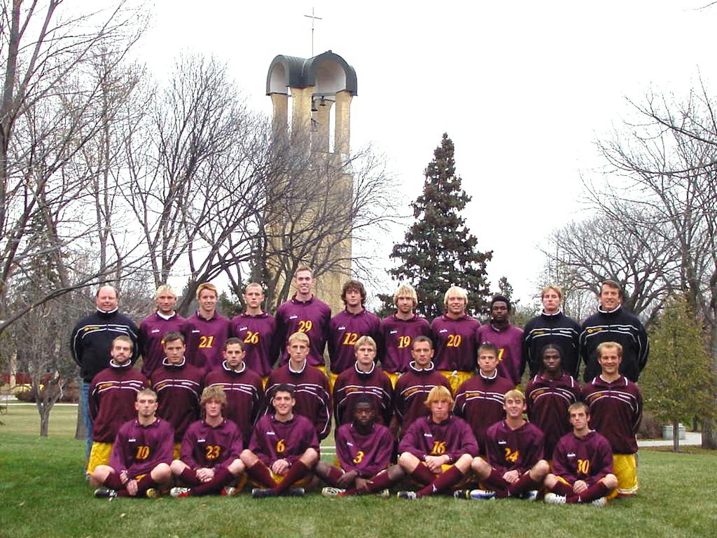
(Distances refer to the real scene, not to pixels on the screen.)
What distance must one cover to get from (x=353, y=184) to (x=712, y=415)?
566 inches

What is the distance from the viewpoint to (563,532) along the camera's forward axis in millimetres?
6660

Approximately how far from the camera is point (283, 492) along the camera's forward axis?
8008mm

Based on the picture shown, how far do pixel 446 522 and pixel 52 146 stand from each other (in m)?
7.37

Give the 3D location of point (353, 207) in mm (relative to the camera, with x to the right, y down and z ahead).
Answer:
(-175, -2275, 29656)

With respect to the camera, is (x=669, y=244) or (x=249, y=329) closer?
(x=249, y=329)

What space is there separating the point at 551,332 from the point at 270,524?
379 cm

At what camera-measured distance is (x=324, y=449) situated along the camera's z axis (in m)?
21.2

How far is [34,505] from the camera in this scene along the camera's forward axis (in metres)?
7.84

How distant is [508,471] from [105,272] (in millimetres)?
8553

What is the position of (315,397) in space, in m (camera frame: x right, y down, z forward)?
(-0.47, 1.40, 8.75)

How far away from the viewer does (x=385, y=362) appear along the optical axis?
9.52 m

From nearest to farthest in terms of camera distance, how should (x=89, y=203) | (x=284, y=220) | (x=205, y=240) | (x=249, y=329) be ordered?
(x=249, y=329), (x=89, y=203), (x=205, y=240), (x=284, y=220)

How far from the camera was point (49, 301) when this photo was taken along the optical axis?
25.1m

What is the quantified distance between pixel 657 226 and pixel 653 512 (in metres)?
7.00

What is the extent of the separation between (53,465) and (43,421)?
711 inches

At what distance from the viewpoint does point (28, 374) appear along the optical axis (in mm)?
31812

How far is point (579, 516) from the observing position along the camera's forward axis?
282 inches

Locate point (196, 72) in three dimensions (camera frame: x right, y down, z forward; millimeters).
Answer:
(-4517, -5475, 22344)

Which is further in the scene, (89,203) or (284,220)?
(284,220)

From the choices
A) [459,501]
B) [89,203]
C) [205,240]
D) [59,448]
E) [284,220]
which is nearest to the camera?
[459,501]

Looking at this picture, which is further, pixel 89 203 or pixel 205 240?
pixel 205 240

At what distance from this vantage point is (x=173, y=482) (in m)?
8.23
